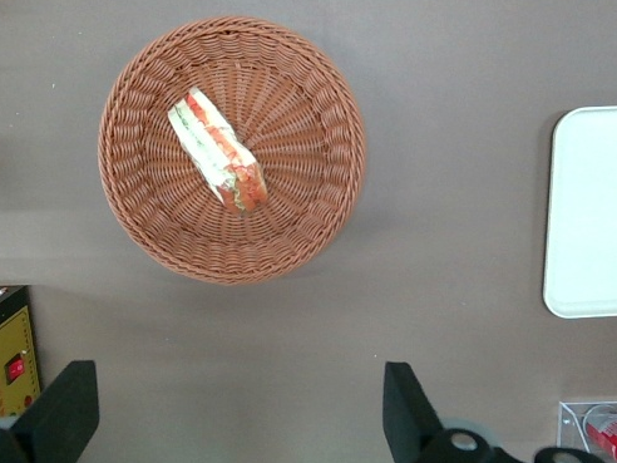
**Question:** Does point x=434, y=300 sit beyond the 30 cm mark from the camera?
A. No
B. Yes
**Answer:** B

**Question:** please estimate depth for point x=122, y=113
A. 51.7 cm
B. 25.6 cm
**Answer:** A

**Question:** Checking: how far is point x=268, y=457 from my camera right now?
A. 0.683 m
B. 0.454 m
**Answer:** A

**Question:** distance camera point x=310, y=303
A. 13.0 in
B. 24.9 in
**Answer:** B

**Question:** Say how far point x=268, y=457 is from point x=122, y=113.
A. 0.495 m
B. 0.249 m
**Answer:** A

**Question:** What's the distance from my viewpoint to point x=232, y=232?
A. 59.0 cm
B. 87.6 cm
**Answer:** A

